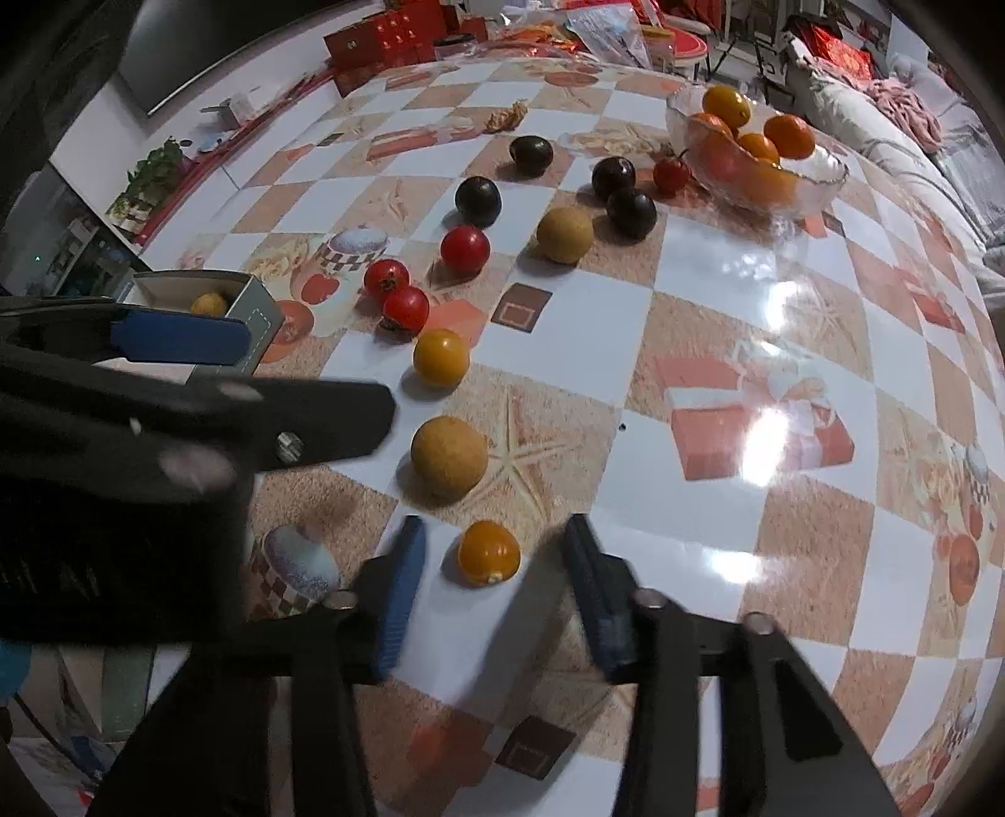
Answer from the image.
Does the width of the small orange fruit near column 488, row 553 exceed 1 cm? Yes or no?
Yes
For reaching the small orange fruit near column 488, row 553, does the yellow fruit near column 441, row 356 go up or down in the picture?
down
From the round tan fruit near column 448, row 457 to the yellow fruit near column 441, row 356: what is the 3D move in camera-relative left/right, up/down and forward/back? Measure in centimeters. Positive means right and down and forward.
[-0.5, -3.6, +1.7]
